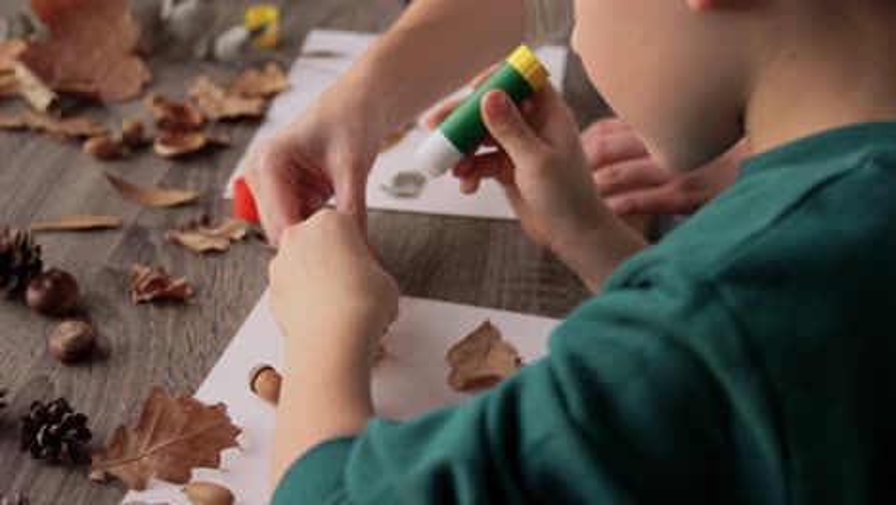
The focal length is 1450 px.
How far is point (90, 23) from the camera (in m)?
1.118
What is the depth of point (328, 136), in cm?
93.6
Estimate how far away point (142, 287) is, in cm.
89.6
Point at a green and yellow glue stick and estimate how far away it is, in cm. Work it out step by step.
Pixel: (470, 113)
Edge pixels: (422, 171), (537, 58)
Span in the image = sqrt((537 - 422)**2 + (171 - 58)**2) = 161 px
Real span ~ 9.9 cm
Depth = focal length * real span / span in the image = 1450 * 9.9 / 161 = 89.2 cm
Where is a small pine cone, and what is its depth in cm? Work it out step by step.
Pixel: (56, 435)
Edge pixels: (23, 416), (89, 454)
Span in the image = sqrt((89 - 23)**2 + (454 - 416)**2) = 76 px
Real span ~ 4.1 cm
Depth = focal length * real span / span in the image = 1450 * 4.1 / 76 = 78.2 cm
